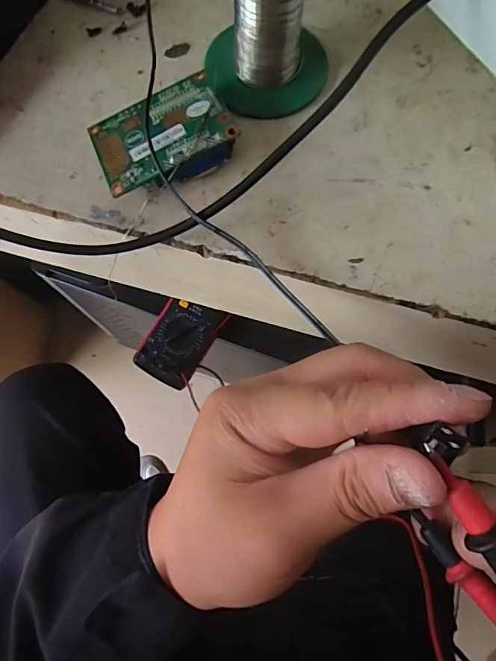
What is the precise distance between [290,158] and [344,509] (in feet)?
0.581

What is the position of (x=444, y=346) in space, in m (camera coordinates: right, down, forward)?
(0.110, 0.009, 0.236)

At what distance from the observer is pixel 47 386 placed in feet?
1.430

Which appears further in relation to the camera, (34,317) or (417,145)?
(34,317)

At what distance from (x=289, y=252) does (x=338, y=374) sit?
79 mm

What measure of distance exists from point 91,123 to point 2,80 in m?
0.062

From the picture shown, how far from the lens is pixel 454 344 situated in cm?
22.9

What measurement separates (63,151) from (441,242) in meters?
0.204

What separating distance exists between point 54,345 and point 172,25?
87.2 centimetres

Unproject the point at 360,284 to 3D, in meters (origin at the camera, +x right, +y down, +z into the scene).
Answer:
(0.055, -0.023, 0.207)

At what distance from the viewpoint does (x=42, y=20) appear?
9.75 inches

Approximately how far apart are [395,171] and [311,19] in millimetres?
112

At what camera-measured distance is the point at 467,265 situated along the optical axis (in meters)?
0.210

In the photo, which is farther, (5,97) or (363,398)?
(5,97)

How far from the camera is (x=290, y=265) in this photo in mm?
210

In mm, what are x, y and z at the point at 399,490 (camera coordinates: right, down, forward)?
(44, 46, 121)

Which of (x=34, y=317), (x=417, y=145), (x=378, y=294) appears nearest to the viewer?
(x=378, y=294)

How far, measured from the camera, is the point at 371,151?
22.7cm

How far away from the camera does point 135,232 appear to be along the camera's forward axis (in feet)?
0.707

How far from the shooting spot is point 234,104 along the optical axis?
9.12 inches

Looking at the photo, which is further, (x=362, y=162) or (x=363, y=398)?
(x=362, y=162)

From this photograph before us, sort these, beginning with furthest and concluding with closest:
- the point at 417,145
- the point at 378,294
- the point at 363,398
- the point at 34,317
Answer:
the point at 34,317, the point at 417,145, the point at 378,294, the point at 363,398

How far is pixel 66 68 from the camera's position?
0.241 meters
